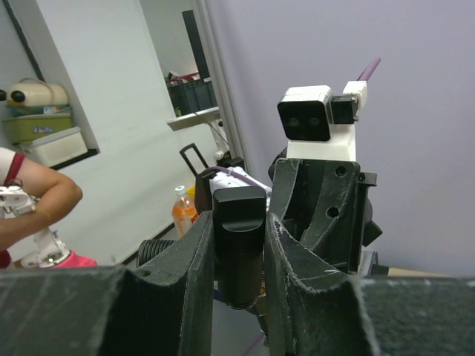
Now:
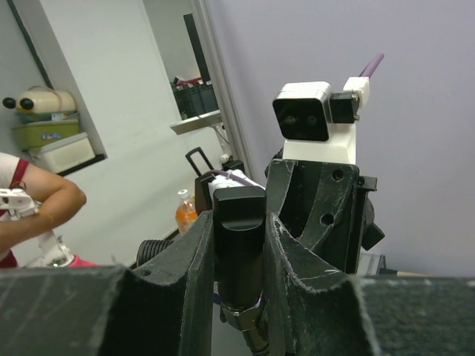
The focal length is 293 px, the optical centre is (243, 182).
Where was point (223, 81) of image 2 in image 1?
[223, 79]
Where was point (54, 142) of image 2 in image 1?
[46, 135]
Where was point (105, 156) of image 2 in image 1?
[97, 151]
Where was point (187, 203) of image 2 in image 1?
[184, 199]
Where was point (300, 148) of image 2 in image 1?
[304, 148]
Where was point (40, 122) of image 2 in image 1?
[31, 115]
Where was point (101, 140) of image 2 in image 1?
[94, 135]
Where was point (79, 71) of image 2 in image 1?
[72, 64]
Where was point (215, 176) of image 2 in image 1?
[216, 172]
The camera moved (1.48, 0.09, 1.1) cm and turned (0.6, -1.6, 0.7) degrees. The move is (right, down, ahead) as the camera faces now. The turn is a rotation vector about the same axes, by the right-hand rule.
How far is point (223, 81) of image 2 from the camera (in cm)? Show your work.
Match in image 1: (223, 79)
Lens distortion: small
Corrected for the turn = (223, 79) rotated by (-0.6, 1.6, -0.7) degrees = (230, 83)
Shift in x = 230 - 223 = 7 px, too small to triangulate
Depth: about 68.2 cm
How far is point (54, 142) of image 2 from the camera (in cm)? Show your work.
Match in image 1: (46, 135)
Lens distortion: small
Corrected for the turn = (46, 135) rotated by (-0.6, 1.6, -0.7) degrees = (57, 141)
Shift in x = 57 - 54 = 3 px, too small to triangulate
Depth: about 201.5 cm
